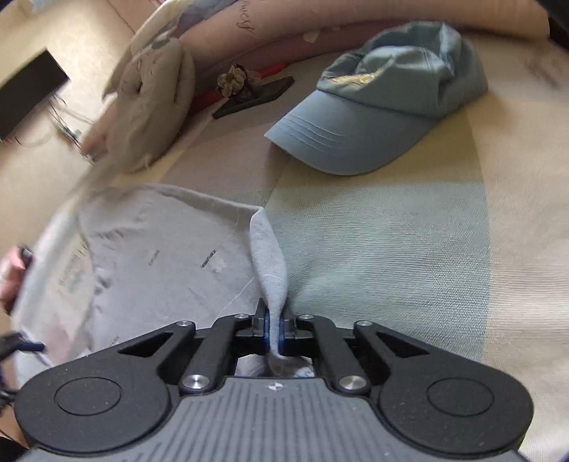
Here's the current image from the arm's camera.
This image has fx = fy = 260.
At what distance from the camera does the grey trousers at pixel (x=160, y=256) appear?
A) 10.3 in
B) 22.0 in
A
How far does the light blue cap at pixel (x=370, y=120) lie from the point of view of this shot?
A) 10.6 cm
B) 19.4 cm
B
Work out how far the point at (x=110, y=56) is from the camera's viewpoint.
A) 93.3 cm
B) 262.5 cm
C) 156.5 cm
C
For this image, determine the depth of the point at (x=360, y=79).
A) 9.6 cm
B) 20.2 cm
B
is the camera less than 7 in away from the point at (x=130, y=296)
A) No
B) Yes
A
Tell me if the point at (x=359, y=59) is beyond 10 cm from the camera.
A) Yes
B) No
A
